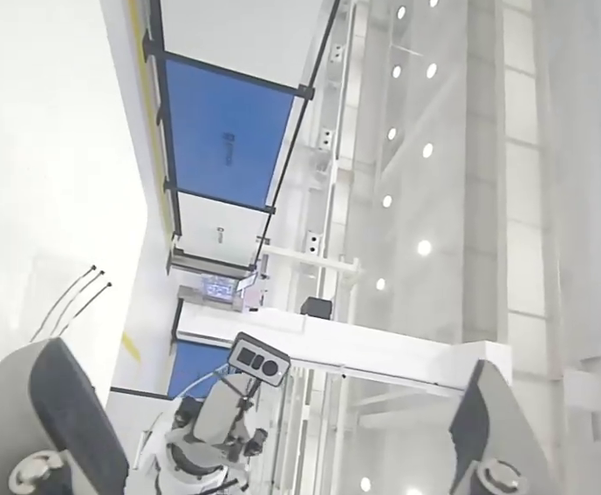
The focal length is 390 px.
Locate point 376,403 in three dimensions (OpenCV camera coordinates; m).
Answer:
(0.913, 1.935, 4.488)

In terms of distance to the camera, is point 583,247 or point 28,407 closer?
point 28,407

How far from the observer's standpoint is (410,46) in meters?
6.065

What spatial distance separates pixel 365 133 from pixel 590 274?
334.5 cm

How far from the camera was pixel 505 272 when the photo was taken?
12.331 feet

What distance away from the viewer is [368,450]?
4.335 m

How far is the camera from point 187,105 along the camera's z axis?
2168mm

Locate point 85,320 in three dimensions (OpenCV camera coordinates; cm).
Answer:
(-30.3, 10.6, 51.2)

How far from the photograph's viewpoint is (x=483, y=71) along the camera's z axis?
198.00 inches

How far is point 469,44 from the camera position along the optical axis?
530.0 cm

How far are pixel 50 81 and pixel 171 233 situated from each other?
291.3cm

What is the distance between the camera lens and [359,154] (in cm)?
579.5

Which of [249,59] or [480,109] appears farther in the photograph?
[480,109]

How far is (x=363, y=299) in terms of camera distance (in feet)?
17.045

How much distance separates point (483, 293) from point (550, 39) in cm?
271.2

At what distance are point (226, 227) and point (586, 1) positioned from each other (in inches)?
162.67

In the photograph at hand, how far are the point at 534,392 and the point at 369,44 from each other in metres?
5.135

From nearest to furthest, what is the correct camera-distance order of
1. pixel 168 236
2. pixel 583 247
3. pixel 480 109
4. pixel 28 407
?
1. pixel 28 407
2. pixel 168 236
3. pixel 583 247
4. pixel 480 109

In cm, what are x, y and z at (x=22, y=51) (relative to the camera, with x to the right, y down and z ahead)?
(-20.5, -13.7, 30.3)

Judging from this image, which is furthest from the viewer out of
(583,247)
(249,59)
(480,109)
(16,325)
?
(480,109)

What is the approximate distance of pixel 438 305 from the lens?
13.941ft

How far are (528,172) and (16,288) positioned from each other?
4699mm

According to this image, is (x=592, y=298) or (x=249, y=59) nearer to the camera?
(x=249, y=59)
